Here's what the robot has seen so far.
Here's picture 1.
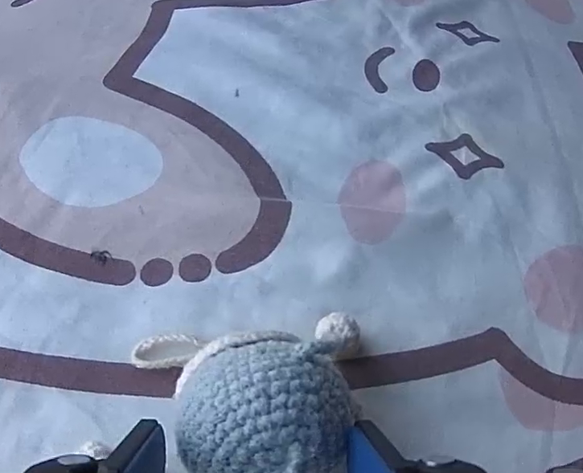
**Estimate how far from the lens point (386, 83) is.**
~29.3 centimeters

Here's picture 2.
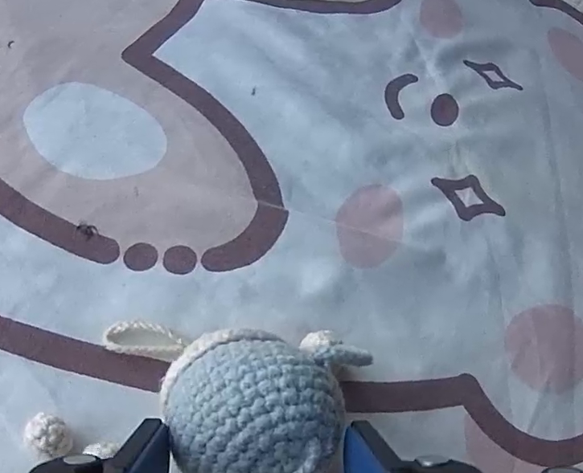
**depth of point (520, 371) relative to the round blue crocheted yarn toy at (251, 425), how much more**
~9.6 centimeters

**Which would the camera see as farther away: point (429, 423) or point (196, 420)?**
Point (429, 423)

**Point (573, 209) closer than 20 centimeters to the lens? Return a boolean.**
False

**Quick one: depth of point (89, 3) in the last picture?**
~28.2 centimeters

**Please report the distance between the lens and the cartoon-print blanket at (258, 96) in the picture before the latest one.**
~27.7 centimeters

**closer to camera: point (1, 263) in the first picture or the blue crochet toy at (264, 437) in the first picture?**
The blue crochet toy at (264, 437) in the first picture

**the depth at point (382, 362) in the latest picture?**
~21.8 centimeters

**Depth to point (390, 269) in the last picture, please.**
~23.9 centimeters

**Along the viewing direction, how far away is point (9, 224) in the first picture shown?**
~22.8 centimeters

